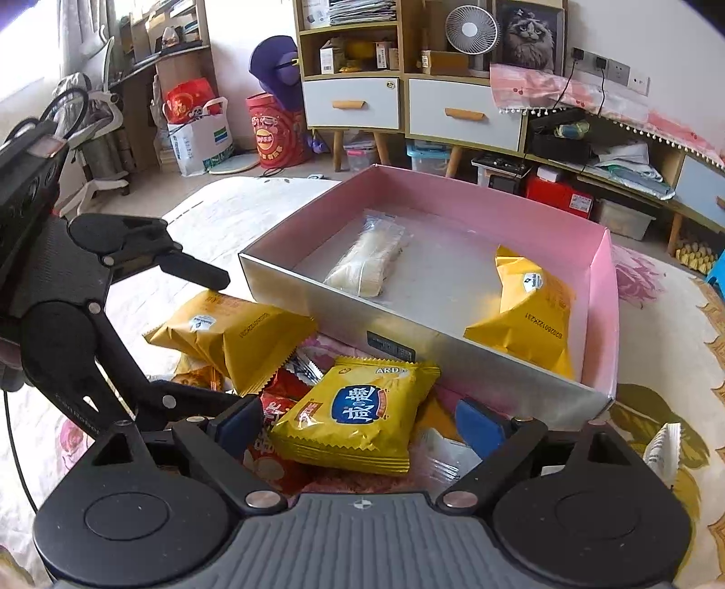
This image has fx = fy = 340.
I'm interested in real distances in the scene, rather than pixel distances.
From pixel column 572, row 222 to pixel column 475, row 144 it is 32.3in.
Relative to the camera, pixel column 209, row 91 sits at a depth of 48.2in.
Depth comparison of pixel column 475, row 144 and pixel column 572, row 222: the farther is pixel column 475, row 144.
